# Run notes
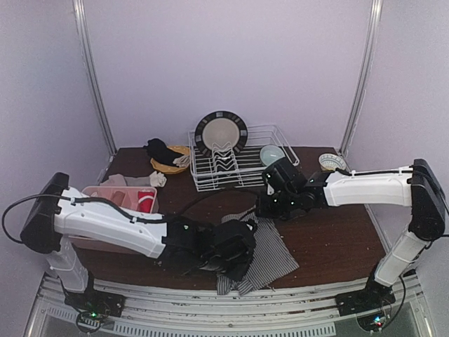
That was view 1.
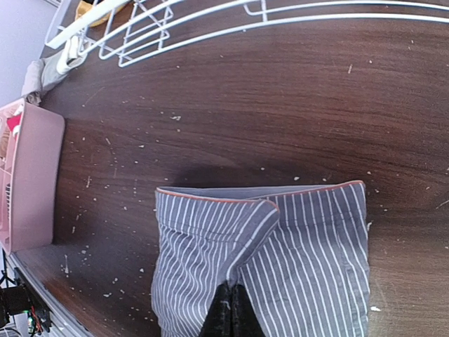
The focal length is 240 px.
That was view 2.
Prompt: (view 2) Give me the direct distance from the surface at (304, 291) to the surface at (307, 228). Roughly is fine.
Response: 2 in

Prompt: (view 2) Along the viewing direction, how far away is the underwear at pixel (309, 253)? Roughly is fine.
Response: 6 in

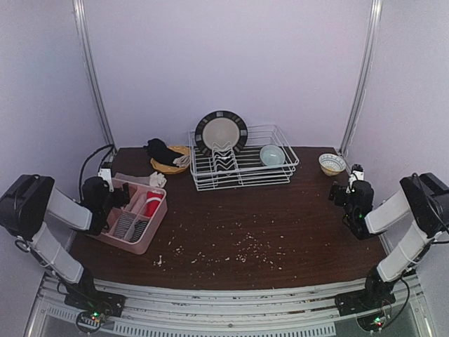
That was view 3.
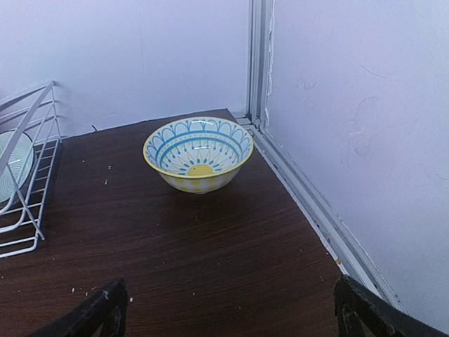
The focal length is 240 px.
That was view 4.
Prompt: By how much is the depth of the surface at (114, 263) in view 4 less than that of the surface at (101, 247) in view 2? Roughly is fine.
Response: 2 in

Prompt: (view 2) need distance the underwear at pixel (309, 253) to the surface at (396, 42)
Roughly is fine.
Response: 7 in

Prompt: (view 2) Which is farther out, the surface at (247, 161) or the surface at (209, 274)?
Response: the surface at (247, 161)

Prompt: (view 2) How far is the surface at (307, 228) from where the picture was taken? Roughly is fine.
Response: 6 in

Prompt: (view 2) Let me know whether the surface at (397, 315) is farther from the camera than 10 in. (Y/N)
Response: N

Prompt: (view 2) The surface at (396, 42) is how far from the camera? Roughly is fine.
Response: 6 in

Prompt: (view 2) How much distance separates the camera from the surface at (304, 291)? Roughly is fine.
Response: 6 in

